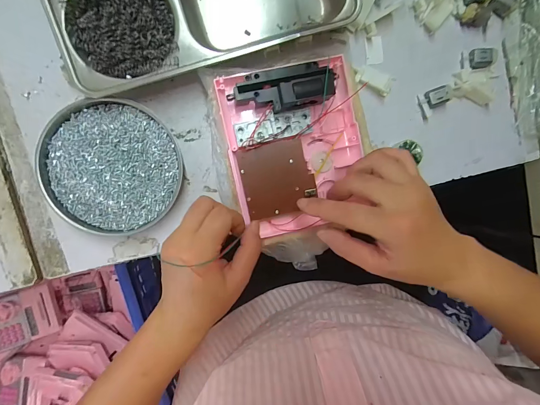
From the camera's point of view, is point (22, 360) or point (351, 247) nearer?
point (351, 247)

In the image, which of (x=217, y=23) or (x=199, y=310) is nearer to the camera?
(x=199, y=310)

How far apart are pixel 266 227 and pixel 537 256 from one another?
39.9 cm

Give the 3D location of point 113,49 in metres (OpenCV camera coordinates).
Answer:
(-0.145, -0.142, 0.271)

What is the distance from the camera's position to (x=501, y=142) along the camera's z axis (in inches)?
14.15

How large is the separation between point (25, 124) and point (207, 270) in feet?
0.817

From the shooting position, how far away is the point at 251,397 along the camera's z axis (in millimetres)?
218

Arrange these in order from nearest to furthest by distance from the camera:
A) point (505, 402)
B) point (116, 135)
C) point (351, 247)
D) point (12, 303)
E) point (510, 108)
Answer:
point (505, 402)
point (351, 247)
point (116, 135)
point (510, 108)
point (12, 303)

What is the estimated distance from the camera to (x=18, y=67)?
29.7cm

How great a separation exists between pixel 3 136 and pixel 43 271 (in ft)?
0.480

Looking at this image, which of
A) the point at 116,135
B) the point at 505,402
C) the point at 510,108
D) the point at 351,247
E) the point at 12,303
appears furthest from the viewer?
the point at 12,303

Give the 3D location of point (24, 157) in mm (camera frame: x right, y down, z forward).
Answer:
(-259, -47, 308)

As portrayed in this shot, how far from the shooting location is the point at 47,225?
1.033 ft

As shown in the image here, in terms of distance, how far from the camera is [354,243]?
250 millimetres

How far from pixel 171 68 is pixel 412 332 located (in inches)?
12.67

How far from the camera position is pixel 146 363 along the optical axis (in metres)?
0.264

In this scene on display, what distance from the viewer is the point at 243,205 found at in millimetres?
297

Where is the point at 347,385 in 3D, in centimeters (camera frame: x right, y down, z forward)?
(5.6, 13.4, 21.3)

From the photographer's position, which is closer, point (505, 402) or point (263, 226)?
point (505, 402)

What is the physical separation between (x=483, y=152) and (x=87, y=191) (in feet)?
1.493

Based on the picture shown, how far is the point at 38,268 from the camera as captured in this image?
12.40 inches

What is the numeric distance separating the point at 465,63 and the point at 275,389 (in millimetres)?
394

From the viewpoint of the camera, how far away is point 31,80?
0.983ft
